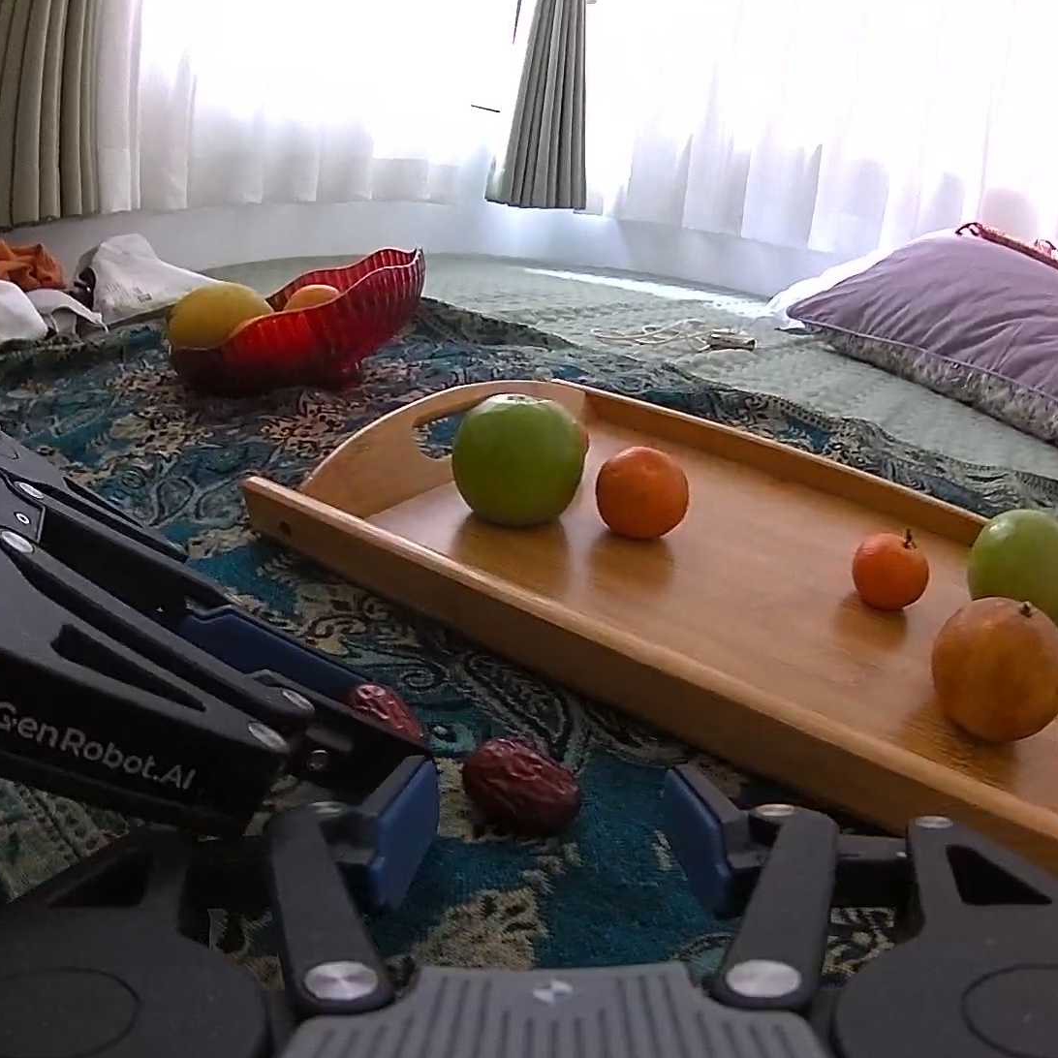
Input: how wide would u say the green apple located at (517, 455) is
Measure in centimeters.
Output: The real width of the green apple located at (517, 455) is roughly 5.4cm.
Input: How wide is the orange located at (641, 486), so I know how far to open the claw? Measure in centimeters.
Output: The physical width of the orange located at (641, 486) comes out to 3.8cm.
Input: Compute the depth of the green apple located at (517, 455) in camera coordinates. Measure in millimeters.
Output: In camera coordinates, the green apple located at (517, 455) has a depth of 284mm.
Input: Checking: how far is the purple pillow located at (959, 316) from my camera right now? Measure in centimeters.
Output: The purple pillow located at (959, 316) lies at roughly 79.6cm from the camera.
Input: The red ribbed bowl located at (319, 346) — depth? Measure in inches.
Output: The red ribbed bowl located at (319, 346) lies at roughly 17.5in from the camera.
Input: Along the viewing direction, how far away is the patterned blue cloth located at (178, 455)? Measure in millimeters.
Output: From the viewpoint of this photo, the patterned blue cloth located at (178, 455) is 370mm away.
